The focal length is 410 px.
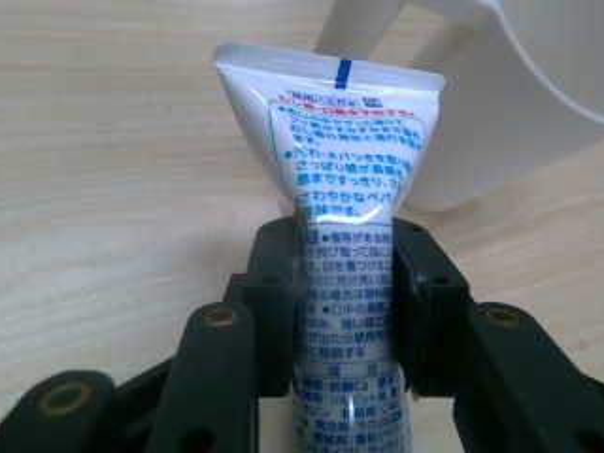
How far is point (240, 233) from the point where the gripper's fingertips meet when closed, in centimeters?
7.6

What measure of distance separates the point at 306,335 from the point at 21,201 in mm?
138

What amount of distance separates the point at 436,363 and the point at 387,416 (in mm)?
14

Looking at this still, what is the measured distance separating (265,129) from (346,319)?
0.044m

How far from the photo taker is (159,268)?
0.543ft

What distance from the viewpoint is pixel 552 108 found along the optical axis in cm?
12.0

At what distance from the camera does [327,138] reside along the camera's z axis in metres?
0.089

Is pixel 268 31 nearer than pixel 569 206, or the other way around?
pixel 268 31

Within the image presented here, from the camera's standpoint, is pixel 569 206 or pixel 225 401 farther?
pixel 569 206

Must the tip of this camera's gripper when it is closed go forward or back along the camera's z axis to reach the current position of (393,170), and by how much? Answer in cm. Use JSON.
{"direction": "back", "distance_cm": 2.5}

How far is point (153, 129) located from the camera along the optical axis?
7.13 inches

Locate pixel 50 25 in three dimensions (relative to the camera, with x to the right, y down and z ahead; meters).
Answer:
(-0.112, -0.089, 0.180)

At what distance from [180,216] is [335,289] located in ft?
0.371

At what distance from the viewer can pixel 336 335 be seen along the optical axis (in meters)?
0.077

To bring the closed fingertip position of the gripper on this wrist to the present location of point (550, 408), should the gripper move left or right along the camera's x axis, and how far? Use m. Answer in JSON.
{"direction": "right", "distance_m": 0.022}

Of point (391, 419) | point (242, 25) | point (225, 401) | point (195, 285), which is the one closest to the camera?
point (225, 401)

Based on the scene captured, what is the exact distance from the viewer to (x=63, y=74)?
0.176 m

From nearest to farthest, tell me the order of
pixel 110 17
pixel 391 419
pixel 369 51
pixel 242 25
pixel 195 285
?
pixel 391 419 < pixel 369 51 < pixel 195 285 < pixel 110 17 < pixel 242 25

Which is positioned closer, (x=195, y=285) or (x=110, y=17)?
(x=195, y=285)

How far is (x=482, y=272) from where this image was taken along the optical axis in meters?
0.213

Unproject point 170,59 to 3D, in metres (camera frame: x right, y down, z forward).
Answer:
(-0.062, -0.079, 0.193)

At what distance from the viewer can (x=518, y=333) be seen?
66 millimetres

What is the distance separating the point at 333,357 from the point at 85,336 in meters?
0.115

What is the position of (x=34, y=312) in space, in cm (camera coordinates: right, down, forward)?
(-9.8, 3.1, 14.8)

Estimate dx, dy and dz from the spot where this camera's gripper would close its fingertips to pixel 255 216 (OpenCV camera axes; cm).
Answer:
(-3.0, -1.2, 7.1)

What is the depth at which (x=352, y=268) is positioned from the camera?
80 millimetres

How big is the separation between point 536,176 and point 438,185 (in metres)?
0.104
